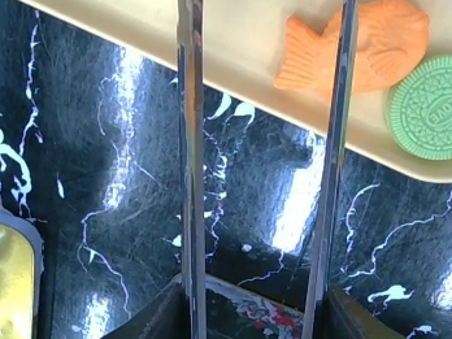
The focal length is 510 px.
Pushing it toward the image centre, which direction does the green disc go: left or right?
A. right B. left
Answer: B. left
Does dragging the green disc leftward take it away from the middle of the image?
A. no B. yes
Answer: A. no
